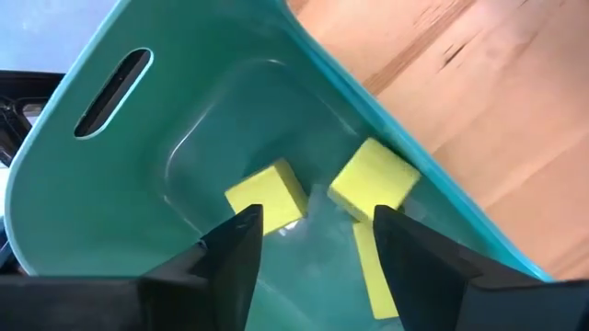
- how to center the jaws on the green bin at <225, 97>? left or right, up or down, how much
- Left: 2.0 in and up: 1.4 in.
- Distance from the end of the fingers to the yellow-green block at <271, 188>, please.
- Approximately 1.7 in.
- How far to go forward till I'm level with the green bin at <225, 97>?
- Approximately 2.9 in.
